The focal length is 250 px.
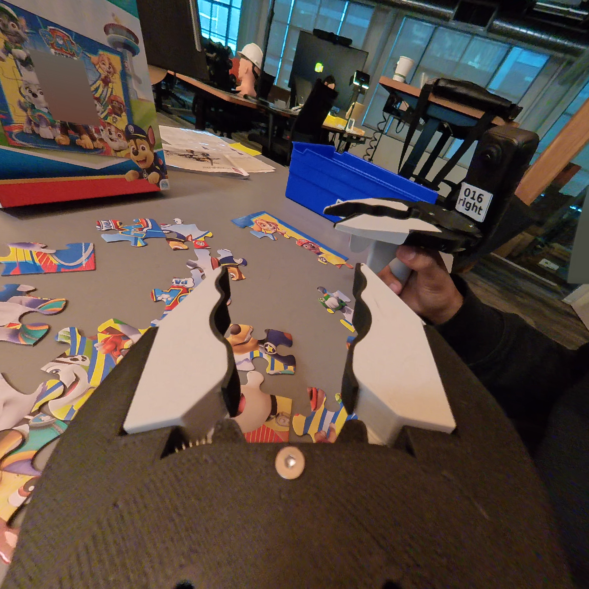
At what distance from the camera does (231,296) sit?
0.827 ft

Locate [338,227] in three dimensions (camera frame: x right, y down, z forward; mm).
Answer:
(39, -59, 218)

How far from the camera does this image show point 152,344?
83mm

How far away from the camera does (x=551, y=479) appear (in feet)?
0.57

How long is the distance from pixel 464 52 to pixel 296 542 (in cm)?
717.1

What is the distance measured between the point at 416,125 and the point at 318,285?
153.0 cm

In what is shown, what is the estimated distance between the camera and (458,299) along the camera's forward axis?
0.945 ft

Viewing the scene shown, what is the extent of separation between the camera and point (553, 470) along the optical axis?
0.585 ft

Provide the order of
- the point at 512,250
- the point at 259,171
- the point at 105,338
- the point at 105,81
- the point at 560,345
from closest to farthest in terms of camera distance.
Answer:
the point at 105,338 → the point at 105,81 → the point at 560,345 → the point at 259,171 → the point at 512,250

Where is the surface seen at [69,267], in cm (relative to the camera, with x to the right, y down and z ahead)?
(-19.5, -2.3, 21.4)

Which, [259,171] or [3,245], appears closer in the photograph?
[3,245]

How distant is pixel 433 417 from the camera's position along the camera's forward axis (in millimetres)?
62

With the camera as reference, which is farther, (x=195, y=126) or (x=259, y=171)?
(x=195, y=126)

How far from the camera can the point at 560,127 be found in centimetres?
393.0

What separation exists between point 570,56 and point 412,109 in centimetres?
467.0

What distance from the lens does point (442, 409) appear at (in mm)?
64

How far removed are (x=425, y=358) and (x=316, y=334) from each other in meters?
0.17

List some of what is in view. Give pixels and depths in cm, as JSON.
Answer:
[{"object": "grey table", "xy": [271, 286], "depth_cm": 28.3}]
